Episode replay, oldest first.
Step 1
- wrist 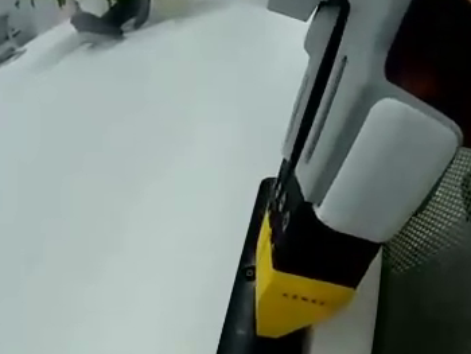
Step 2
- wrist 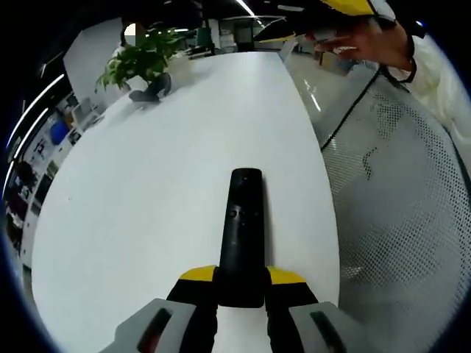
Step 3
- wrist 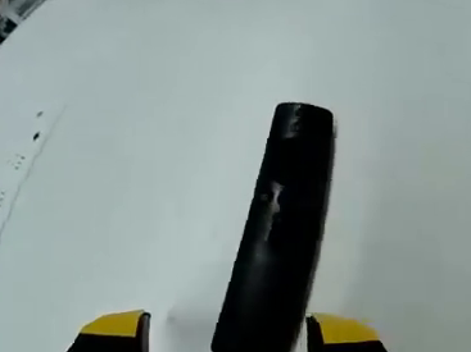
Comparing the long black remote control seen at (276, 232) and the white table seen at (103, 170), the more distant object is the white table.
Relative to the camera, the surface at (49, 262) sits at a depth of 16.3 cm.
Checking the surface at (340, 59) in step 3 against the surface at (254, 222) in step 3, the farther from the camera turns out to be the surface at (340, 59) in step 3.
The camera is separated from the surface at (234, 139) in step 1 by 23.0 cm.
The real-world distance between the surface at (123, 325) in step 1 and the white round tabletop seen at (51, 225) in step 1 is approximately 10.4 cm.
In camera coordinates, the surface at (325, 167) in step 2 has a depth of 20.0 cm.
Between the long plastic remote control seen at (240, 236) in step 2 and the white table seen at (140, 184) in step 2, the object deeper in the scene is the white table.
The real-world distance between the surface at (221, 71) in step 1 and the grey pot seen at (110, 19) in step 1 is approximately 31.0 cm.
